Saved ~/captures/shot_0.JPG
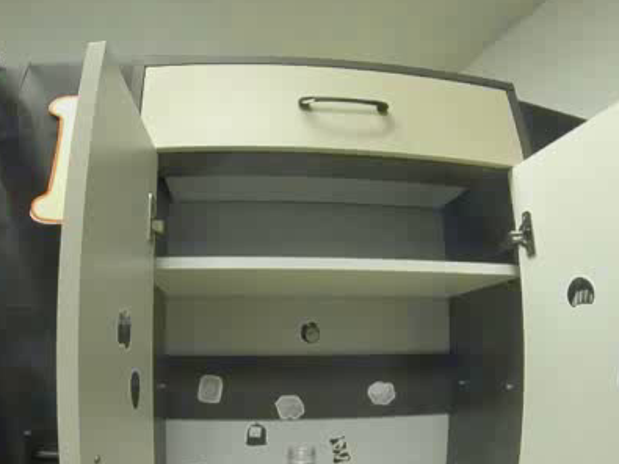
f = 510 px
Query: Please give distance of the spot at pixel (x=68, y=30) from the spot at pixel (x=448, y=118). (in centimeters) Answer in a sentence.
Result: The distance from the spot at pixel (x=68, y=30) to the spot at pixel (x=448, y=118) is 225.6 cm.
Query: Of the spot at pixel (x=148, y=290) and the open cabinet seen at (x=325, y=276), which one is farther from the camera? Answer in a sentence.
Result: Of the open cabinet seen at (x=325, y=276) and the spot at pixel (x=148, y=290), the more distant from the viewpoint is the open cabinet seen at (x=325, y=276).
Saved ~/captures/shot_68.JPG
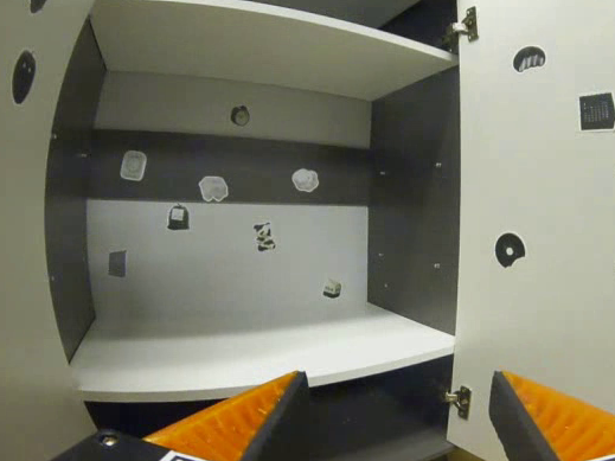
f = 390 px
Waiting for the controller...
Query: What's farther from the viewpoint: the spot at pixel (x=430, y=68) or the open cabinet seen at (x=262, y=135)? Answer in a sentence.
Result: Of the spot at pixel (x=430, y=68) and the open cabinet seen at (x=262, y=135), the one farther from the camera is the open cabinet seen at (x=262, y=135).
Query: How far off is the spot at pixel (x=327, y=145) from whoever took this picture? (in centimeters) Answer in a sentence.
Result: The range from the camera to the spot at pixel (x=327, y=145) is 63.9 cm.
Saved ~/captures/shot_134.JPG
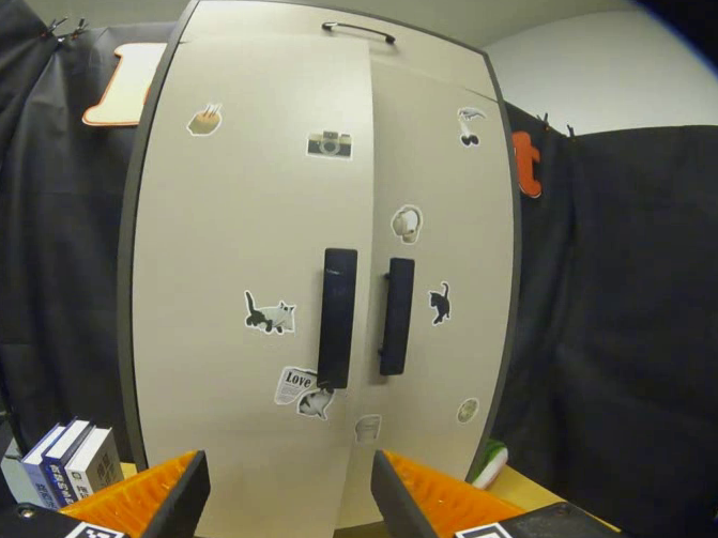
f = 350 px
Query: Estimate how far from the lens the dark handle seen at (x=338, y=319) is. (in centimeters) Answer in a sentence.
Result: The estimated depth of the dark handle seen at (x=338, y=319) from the camera is 29.4 cm.
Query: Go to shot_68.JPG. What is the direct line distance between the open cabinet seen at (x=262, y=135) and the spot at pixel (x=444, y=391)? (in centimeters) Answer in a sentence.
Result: A straight line from the open cabinet seen at (x=262, y=135) to the spot at pixel (x=444, y=391) would be 52.2 cm long.
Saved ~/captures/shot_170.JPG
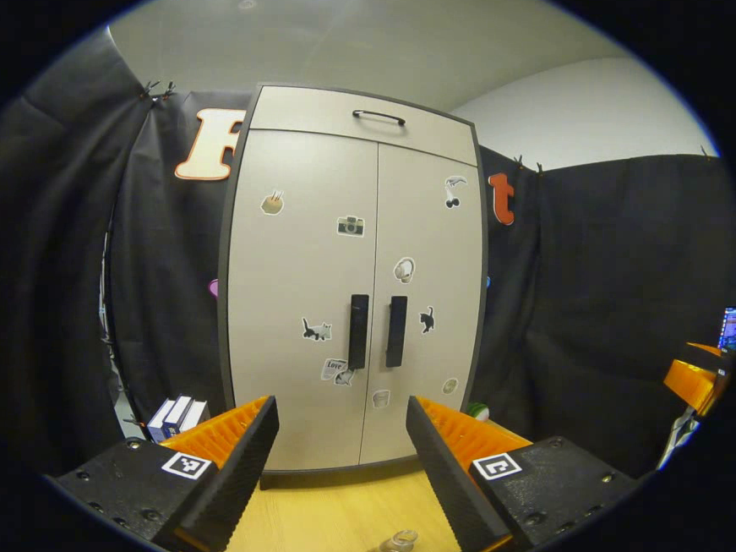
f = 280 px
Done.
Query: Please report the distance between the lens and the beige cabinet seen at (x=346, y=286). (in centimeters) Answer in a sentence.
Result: The distance between the lens and the beige cabinet seen at (x=346, y=286) is 43.0 cm.
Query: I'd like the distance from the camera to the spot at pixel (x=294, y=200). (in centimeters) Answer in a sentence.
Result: The distance between the lens and the spot at pixel (x=294, y=200) is 40.2 cm.
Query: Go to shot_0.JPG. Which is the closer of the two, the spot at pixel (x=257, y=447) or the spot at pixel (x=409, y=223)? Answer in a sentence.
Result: Measured from the camera, the closer of the spot at pixel (x=257, y=447) and the spot at pixel (x=409, y=223) is the spot at pixel (x=257, y=447).
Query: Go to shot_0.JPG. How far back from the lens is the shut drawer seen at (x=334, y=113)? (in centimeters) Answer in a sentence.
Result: Relative to the camera, the shut drawer seen at (x=334, y=113) sits at a depth of 62.8 cm.
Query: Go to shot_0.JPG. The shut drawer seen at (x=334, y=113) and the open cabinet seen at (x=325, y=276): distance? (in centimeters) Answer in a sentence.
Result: As the crow flies, the shut drawer seen at (x=334, y=113) to the open cabinet seen at (x=325, y=276) is 23.8 cm.
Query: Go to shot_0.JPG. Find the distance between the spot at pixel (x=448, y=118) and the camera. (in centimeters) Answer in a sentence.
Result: The distance from the camera to the spot at pixel (x=448, y=118) comes out to 65.4 cm.
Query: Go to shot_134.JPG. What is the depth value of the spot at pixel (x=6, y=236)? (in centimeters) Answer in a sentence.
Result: The distance between the lens and the spot at pixel (x=6, y=236) is 41.5 cm.
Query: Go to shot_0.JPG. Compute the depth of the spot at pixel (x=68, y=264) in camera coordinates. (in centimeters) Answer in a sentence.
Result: The spot at pixel (x=68, y=264) sits 28.3 cm from the camera.
